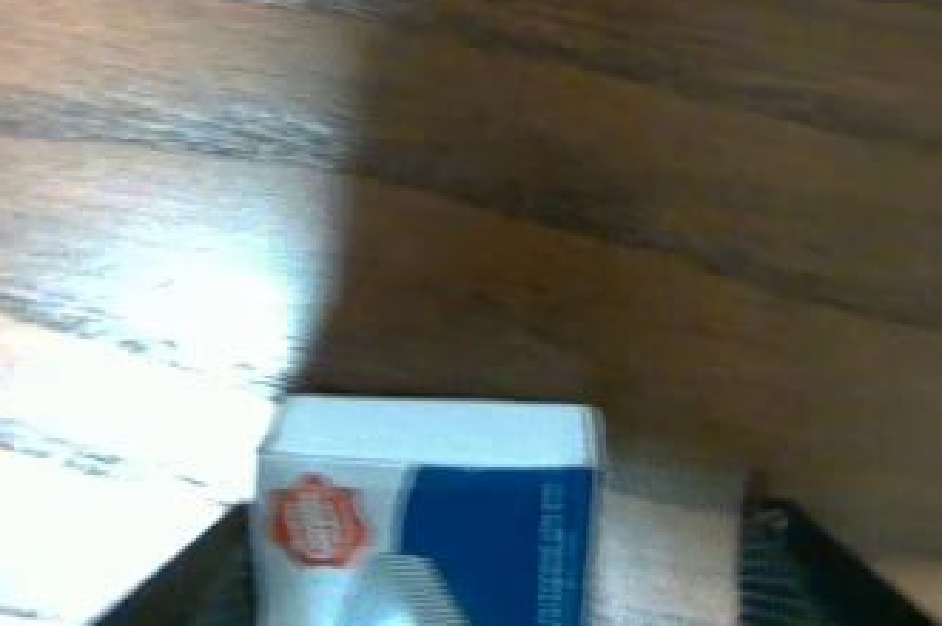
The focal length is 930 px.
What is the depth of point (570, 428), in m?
0.085
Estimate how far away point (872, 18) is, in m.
0.084
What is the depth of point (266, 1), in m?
0.086
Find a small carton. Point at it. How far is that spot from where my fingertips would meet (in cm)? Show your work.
Where the fingertips would meet: pixel (504, 576), depth: about 9.5 cm
Small carton: pixel (422, 513), depth: about 7.8 cm
Forward = object depth - fingertip depth = 7.8 - 9.5 = -1.7 cm
Right of the fingertips: about -0.7 cm
Down from the fingertips: about -1.2 cm
Distance = sqrt(forward^2 + right^2 + down^2) = sqrt((-1.7)^2 + (-0.7)^2 + (-1.2)^2) = 2.2 cm
